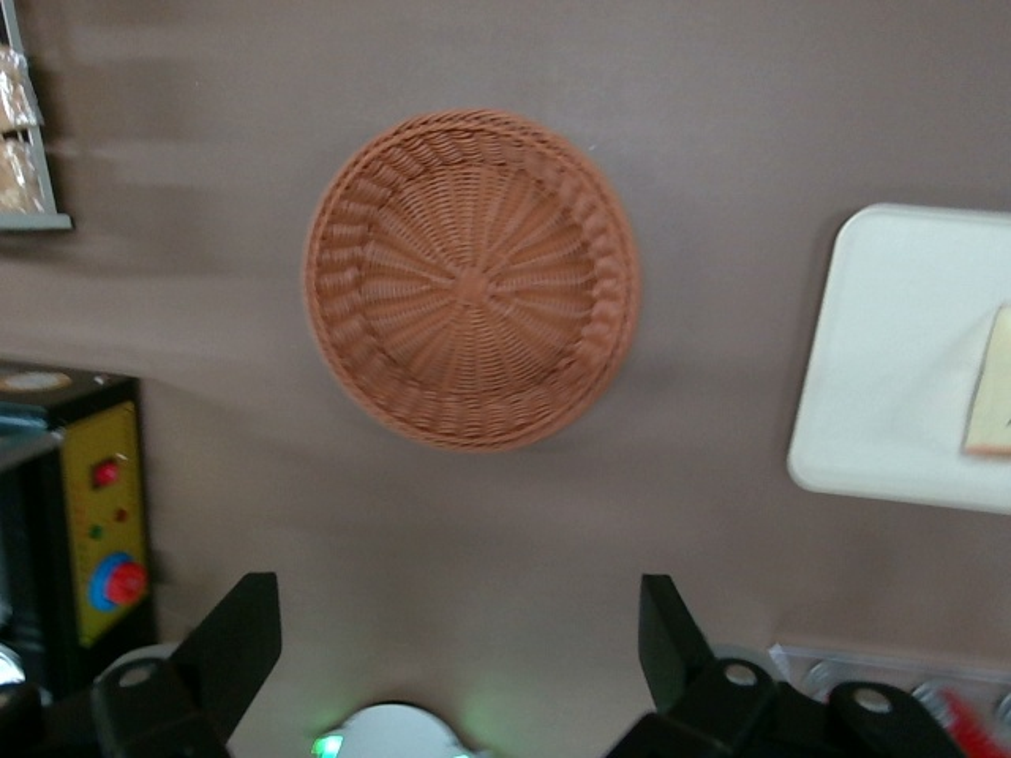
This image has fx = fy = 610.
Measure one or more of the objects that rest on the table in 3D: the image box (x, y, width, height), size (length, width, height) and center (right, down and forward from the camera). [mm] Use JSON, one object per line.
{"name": "brown wicker basket", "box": [305, 111, 335, 341], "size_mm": [285, 282, 56], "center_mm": [-30, -81, 555]}

